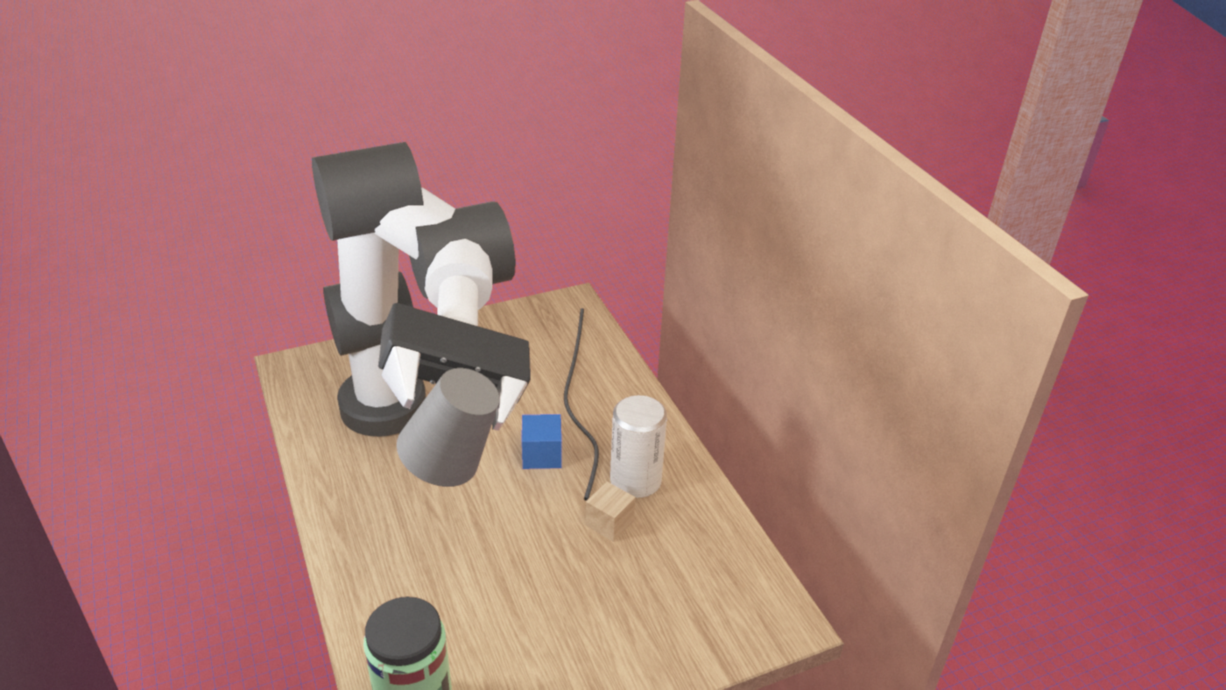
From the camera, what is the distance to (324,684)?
75.64 inches

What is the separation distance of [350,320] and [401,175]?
0.879ft

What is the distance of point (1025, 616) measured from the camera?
209.0 centimetres

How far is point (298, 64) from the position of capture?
4073 millimetres

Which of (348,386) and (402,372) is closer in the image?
(402,372)

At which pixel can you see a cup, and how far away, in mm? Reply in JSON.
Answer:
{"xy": [450, 429], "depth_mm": 902}

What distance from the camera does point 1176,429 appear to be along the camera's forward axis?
100.26 inches

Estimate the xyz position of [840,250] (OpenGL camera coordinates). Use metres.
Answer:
(0.273, 0.113, -1.242)

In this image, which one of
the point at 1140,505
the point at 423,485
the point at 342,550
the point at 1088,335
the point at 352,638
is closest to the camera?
the point at 352,638

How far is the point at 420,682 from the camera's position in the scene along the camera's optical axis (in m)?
0.978

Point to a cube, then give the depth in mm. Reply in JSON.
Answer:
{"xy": [609, 511], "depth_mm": 1236}

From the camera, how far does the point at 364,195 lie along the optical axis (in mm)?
1062

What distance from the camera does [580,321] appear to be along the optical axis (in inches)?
62.55

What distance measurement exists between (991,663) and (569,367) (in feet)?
3.613

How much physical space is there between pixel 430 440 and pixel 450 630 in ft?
1.088

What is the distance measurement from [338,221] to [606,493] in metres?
0.457

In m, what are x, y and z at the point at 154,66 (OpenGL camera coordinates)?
(-1.781, 1.084, -4.020)

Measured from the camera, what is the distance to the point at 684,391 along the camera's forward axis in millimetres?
1793

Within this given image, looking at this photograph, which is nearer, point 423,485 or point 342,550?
point 342,550
